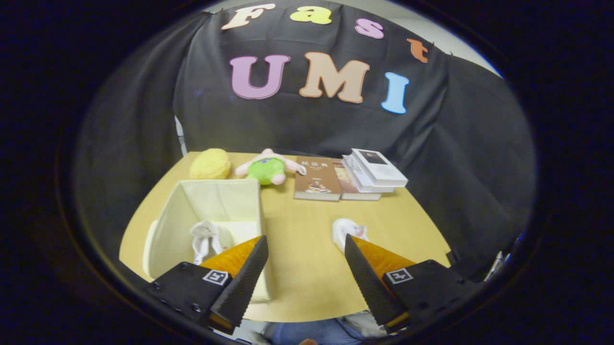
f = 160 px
In this image, which is closer: the spot at [393, 169] or the spot at [388, 276]? Answer in JSON.
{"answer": "spot at [388, 276]"}
How far into the scene is the spot at [319, 82], counting from the camera? In millimeters, please. No need to be exact. Answer in JSON.
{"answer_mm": 657}
Looking at this photo, what's the depth of the spot at [213, 118]? In millimeters, please. No need to be exact. Answer in JSON.
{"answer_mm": 690}
quick q: the spot at [310, 239] under 910mm from the cam? Answer in JSON.
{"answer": true}
Please determine how far apart the spot at [393, 169] and the spot at [213, 118] are. In millimeters, please. No need to be exact. Answer in JSON.
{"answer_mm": 958}
Tell me: the spot at [304, 207] or the spot at [397, 156], which is nearer the camera? Answer in JSON.
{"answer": "spot at [304, 207]"}
distance from the spot at [319, 82] to the spot at [388, 276]? In millimeters, please. No need to be exact. Answer in JSON.
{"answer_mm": 861}
What distance separates the spot at [304, 207] from the spot at [397, 156]? In millimeters, please. No need to be exact. Answer in JSON.
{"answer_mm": 811}
